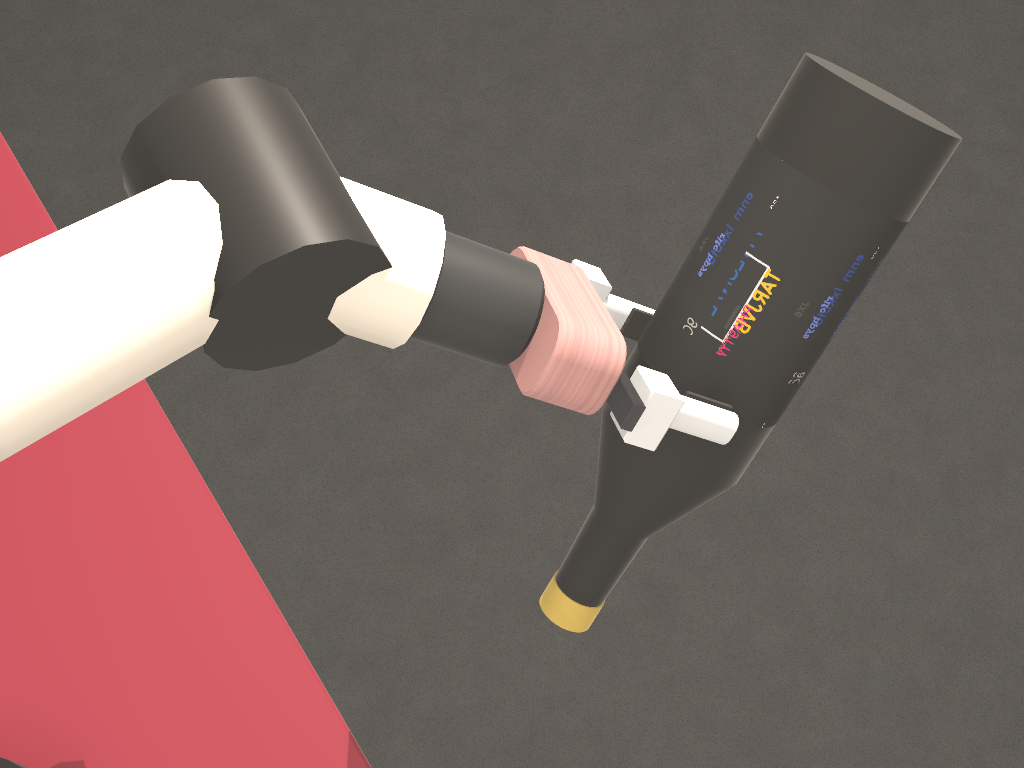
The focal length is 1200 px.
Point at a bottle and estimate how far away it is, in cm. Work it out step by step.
Position in the image: (757, 305)
Endpoints: (652, 317), (792, 398)
Apparent size = sqrt((792 - 652)**2 + (398 - 317)**2) = 162 px
Real size ~ 7.4 cm
Depth = focal length * real size / apparent size = 1200 * 7.4 / 162 = 54.8 cm
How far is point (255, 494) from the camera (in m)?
1.726
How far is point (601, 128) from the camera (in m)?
2.013
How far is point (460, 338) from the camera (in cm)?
50.3
